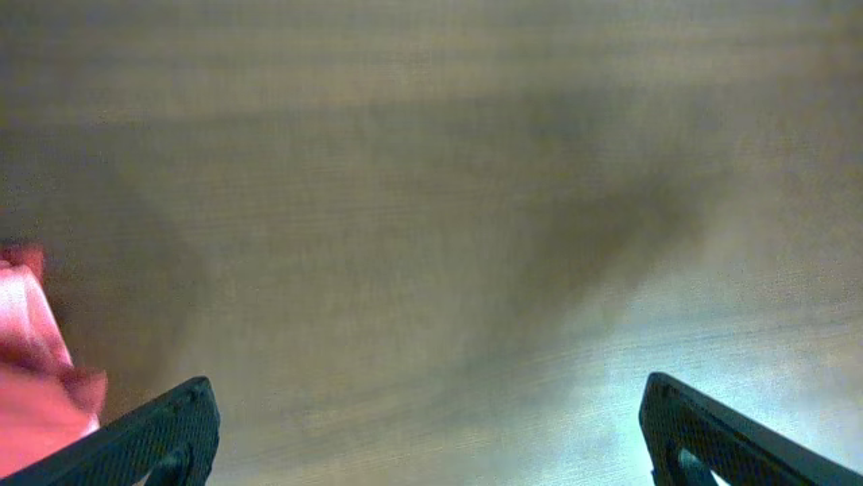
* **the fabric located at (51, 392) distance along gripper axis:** 9.8 centimetres
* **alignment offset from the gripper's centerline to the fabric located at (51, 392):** Left: 19.8 centimetres; down: 9.7 centimetres
